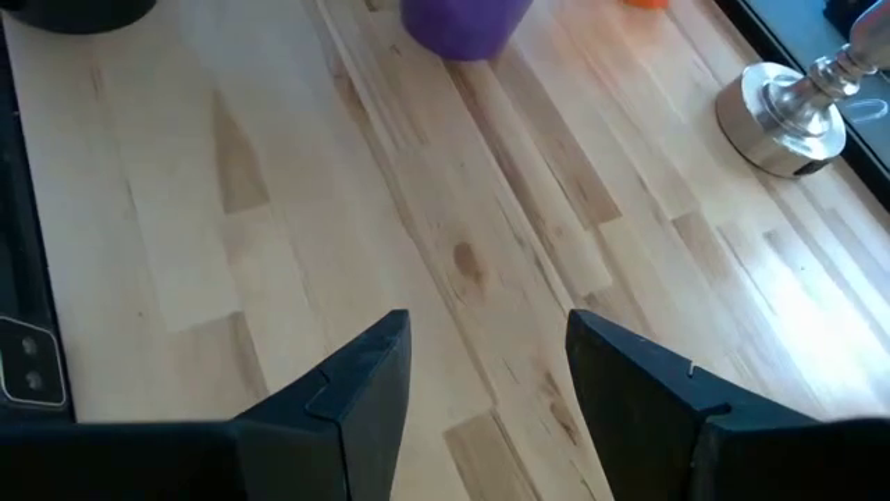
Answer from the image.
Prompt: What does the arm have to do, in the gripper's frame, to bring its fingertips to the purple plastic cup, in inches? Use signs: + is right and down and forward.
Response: [-0.2, -3.9, +13.2]

